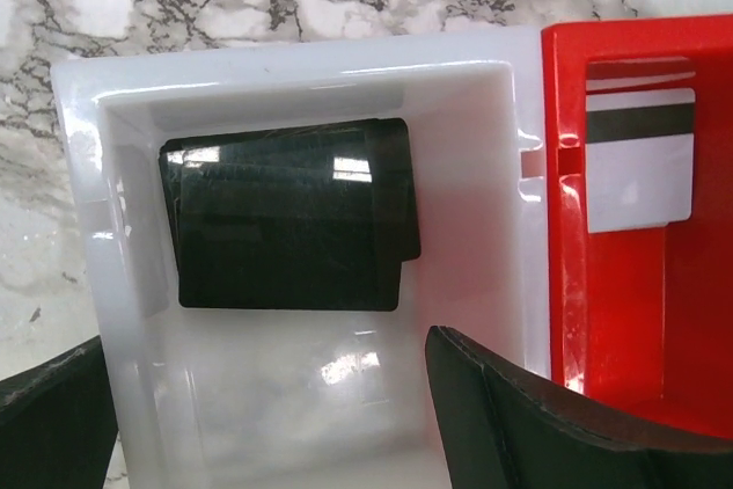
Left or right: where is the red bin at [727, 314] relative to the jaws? The red bin at [727, 314]? right.
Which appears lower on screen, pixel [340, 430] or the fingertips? Pixel [340, 430] is lower in the 2D image.
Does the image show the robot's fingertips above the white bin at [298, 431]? Yes.
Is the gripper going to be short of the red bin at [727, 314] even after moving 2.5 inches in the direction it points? No
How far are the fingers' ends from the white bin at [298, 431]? Approximately 3.3 inches.
